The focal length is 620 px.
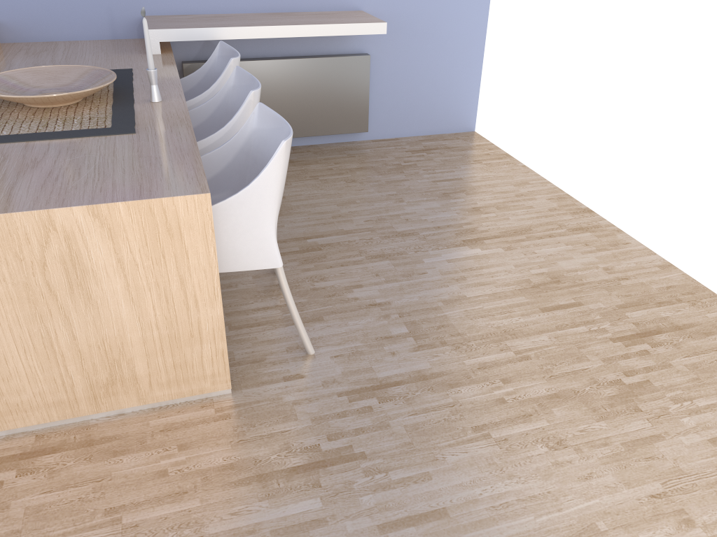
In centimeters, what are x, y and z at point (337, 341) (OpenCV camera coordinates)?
(-8, 27, 231)

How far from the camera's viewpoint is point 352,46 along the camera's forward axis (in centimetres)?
396

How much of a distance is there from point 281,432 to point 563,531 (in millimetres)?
844

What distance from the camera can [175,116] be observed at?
229 centimetres

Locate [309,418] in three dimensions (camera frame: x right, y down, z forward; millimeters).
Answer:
(-156, 474, 1960)

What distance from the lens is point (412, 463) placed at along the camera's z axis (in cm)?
181

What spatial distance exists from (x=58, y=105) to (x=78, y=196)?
2.98 ft

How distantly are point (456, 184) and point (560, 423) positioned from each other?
1.95m

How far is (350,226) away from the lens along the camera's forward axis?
3144 millimetres

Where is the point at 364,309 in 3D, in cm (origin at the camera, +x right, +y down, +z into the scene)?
(2, 16, 250)

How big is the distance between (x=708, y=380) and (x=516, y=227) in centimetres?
124

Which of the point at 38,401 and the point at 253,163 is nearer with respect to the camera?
the point at 38,401

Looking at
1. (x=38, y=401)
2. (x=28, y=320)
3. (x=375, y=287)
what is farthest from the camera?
(x=375, y=287)

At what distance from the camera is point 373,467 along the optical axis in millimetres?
1796

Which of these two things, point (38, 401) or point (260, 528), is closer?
point (260, 528)

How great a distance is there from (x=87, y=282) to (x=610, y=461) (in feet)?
5.22

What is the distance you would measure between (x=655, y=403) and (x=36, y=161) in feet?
6.92

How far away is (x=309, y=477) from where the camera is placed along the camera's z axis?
5.77ft

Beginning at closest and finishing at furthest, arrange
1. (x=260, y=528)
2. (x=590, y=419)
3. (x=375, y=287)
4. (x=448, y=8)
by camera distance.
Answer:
(x=260, y=528), (x=590, y=419), (x=375, y=287), (x=448, y=8)

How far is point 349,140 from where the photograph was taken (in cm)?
426

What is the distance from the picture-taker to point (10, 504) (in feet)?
5.45

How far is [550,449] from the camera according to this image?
1.87 metres

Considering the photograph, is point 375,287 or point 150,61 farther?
point 375,287
